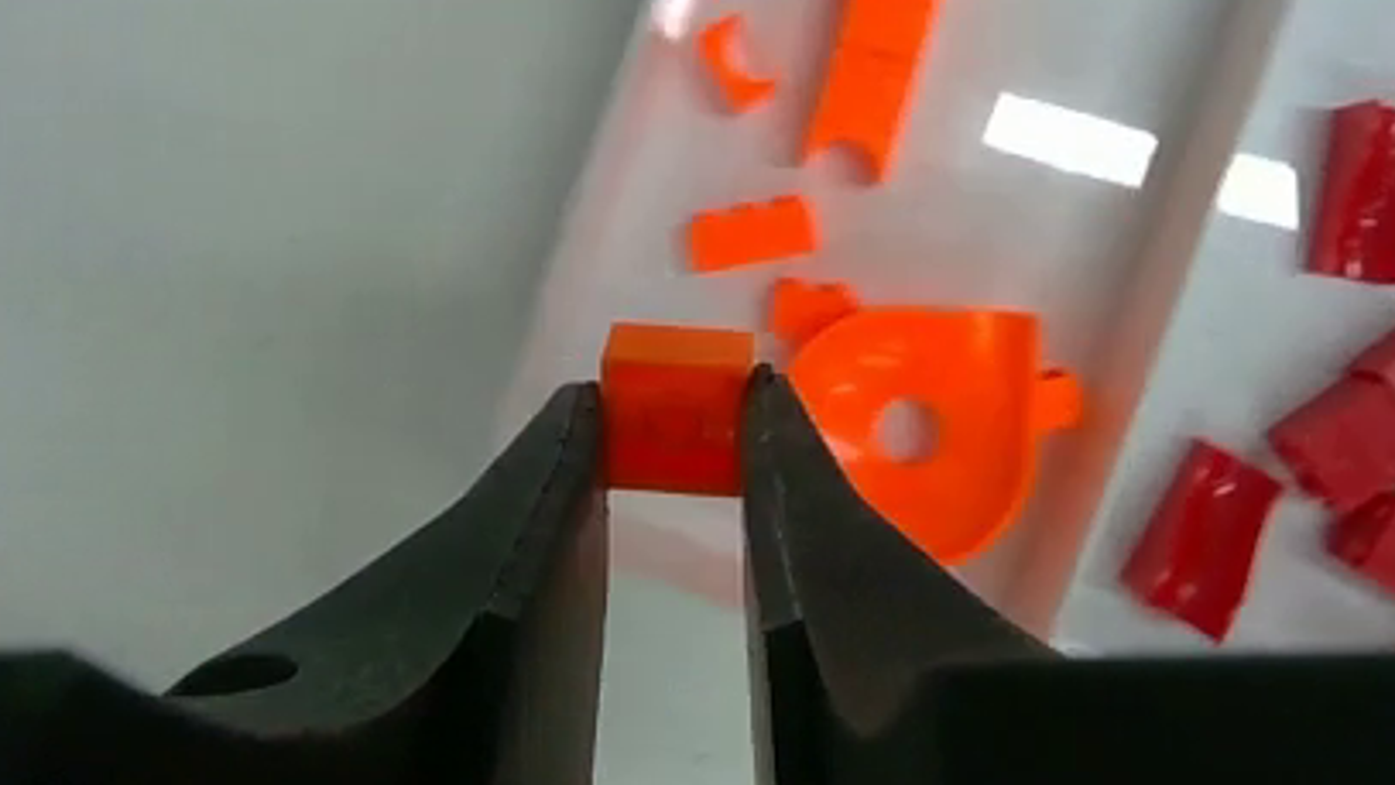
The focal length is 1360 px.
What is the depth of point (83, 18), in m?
0.272
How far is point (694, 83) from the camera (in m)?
0.263
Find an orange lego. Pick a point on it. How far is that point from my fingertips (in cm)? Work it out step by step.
Where the fingertips would meet: pixel (679, 408), depth ~ 14.9 cm
Orange lego: pixel (762, 231), depth ~ 26.0 cm
Forward = object depth - fingertip depth = 26.0 - 14.9 = 11.1 cm
Right of the fingertips ~ 1.2 cm
Down from the fingertips ~ -1.9 cm
Total distance = sqrt(forward**2 + right**2 + down**2) = sqrt(11.1**2 + 1.2**2 + (-1.9)**2) = 11.3 cm
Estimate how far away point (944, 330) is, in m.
0.246
